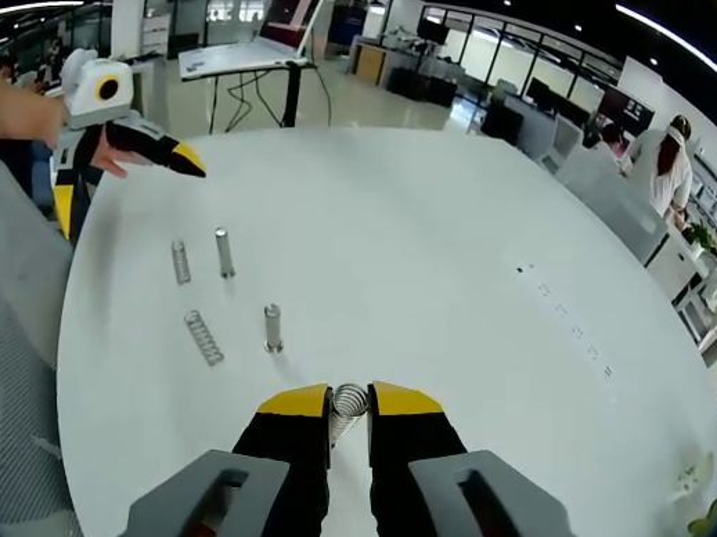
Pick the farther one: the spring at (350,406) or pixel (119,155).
pixel (119,155)
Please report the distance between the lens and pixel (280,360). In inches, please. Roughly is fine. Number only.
9
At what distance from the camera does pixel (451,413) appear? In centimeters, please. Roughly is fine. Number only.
23
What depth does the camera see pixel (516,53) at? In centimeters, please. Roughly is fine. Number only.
357
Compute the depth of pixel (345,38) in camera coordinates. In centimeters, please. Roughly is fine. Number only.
423
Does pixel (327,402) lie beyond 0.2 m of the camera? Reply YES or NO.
NO
